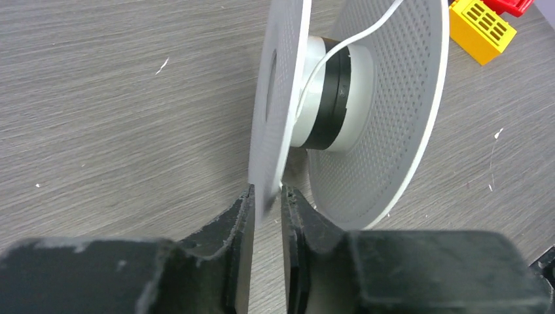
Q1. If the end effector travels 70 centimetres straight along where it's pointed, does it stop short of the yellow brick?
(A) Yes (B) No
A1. B

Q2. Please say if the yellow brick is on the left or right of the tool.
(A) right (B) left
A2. A

